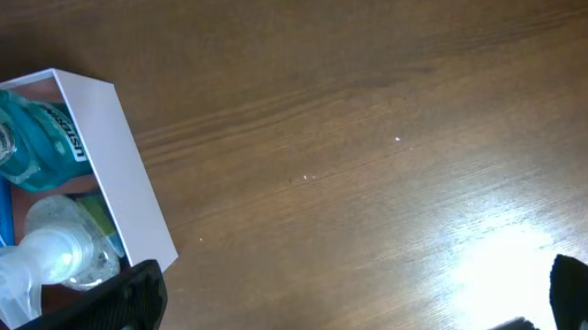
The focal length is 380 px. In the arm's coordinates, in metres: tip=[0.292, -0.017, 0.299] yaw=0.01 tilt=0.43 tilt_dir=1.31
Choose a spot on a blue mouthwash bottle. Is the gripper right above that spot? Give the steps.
Blue mouthwash bottle: pixel (31, 150)
Going straight down, the gripper lands at: (309, 172)
Gap right in the picture ~ -0.189 m
Gap up in the picture ~ 0.027 m
Picture right, in the arm's axes = (cos(yaw), sin(yaw)) = (cos(0.01), sin(0.01)) = (1.000, 0.010)
Picture up, in the arm's axes = (-sin(yaw), cos(yaw)) = (-0.010, 1.000)
Move = gap right * picture right + gap up * picture up = -0.189 * (1.000, 0.010) + 0.027 * (-0.010, 1.000) = (-0.189, 0.025) m
Target = tip + move = (0.292, -0.017) + (-0.189, 0.025) = (0.103, 0.008) m
Length of the move = sqrt((-0.189)**2 + 0.025**2) = 0.191 m
Lined up (within 0.02 m)? 0.191 >= 0.02, so no
